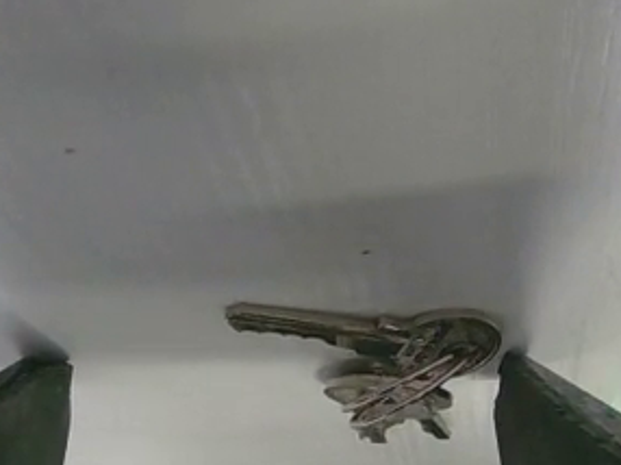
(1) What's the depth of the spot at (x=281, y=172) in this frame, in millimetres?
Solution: 96 millimetres.
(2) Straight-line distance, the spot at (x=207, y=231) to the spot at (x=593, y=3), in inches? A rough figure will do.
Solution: 2 inches.
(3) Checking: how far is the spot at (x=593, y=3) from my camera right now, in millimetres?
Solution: 75 millimetres.
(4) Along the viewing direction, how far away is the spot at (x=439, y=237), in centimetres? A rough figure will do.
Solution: 11 centimetres.
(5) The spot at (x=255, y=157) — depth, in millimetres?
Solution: 93 millimetres.
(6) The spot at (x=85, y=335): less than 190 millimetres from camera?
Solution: Yep.
